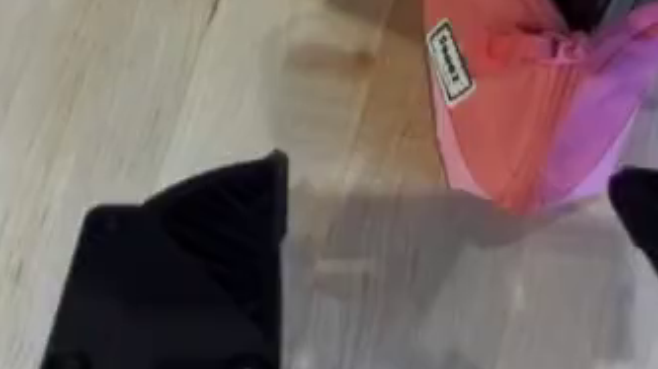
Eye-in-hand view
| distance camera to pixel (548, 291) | 35cm. |
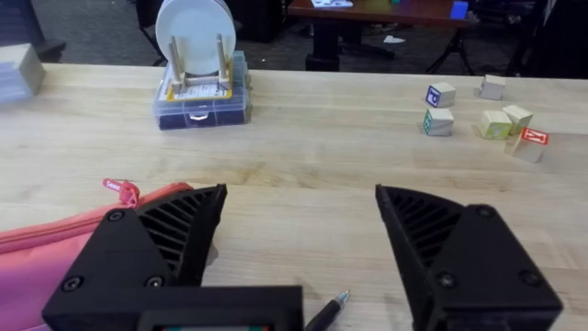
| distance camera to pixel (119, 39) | 279cm. |
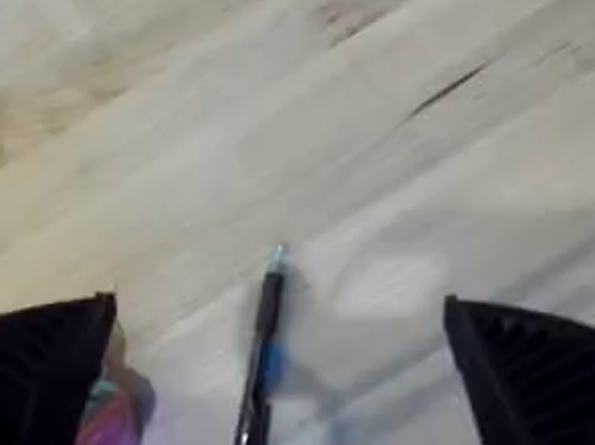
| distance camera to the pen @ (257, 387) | 40cm. |
